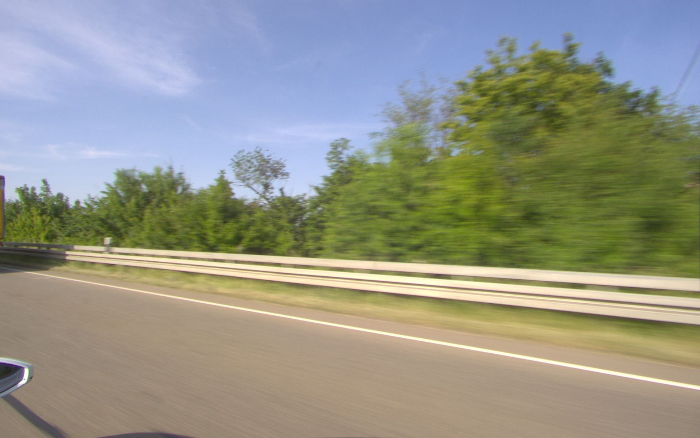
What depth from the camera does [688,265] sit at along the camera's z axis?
749cm

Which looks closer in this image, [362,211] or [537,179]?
[537,179]

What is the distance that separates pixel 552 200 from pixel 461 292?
4333 millimetres

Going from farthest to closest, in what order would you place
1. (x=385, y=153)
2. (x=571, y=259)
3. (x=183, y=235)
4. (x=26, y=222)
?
1. (x=26, y=222)
2. (x=183, y=235)
3. (x=385, y=153)
4. (x=571, y=259)

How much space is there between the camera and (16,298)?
794cm

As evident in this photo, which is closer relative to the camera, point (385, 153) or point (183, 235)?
point (385, 153)

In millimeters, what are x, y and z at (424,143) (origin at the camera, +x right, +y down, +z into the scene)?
(2272, -2414, 10917)

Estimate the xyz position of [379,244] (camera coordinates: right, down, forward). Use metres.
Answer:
(0.82, 0.52, 10.21)

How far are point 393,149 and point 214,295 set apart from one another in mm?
6342

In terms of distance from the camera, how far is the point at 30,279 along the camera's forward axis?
10836mm

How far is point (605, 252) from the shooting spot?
7.50m

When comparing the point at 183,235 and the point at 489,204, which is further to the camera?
the point at 183,235

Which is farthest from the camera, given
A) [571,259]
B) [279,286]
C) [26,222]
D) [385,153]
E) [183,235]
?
[26,222]

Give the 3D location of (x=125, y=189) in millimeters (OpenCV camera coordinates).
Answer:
(-12202, -1895, 19420)

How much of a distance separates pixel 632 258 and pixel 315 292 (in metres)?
6.46

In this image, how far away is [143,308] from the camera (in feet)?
22.9

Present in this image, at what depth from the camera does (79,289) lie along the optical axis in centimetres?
919

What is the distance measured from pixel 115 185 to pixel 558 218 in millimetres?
20493

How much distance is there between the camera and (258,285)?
8447 millimetres

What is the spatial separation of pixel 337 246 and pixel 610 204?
7315mm

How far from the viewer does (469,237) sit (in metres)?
8.65

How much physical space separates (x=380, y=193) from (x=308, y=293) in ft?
14.7

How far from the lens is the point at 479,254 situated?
830cm
